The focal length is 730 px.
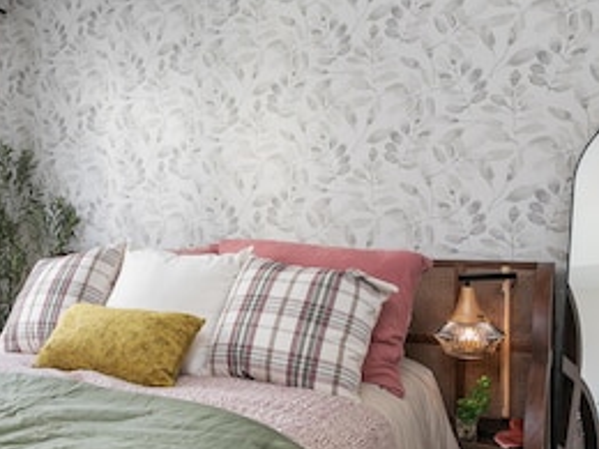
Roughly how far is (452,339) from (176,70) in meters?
1.69

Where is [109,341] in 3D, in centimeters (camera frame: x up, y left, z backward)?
(-36, 58, -217)

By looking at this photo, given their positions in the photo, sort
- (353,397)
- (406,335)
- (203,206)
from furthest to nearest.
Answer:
(203,206)
(406,335)
(353,397)

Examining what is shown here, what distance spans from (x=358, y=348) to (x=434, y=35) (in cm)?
126

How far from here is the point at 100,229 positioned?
3460 millimetres

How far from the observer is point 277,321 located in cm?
225

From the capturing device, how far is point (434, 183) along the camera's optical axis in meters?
2.87

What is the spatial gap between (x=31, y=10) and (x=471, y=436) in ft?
9.37

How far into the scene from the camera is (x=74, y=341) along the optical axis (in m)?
2.20

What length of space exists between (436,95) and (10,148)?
6.85 ft

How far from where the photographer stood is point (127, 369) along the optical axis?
2100 millimetres

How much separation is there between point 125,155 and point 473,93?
1.53m

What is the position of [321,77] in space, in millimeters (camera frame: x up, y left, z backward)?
(582, -64, -3030)

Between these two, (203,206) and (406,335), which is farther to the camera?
(203,206)

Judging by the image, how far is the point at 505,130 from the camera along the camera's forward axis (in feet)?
9.11

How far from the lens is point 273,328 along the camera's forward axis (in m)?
2.24

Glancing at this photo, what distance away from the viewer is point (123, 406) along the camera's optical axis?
5.44 feet

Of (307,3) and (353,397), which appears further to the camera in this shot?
(307,3)

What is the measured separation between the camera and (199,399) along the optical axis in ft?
6.39

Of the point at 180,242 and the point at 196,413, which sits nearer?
the point at 196,413

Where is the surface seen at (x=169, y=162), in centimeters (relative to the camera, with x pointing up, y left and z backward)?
(28, 60, -332)

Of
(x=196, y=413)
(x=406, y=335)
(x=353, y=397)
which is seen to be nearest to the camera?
(x=196, y=413)

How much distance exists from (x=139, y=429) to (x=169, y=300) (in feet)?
3.19
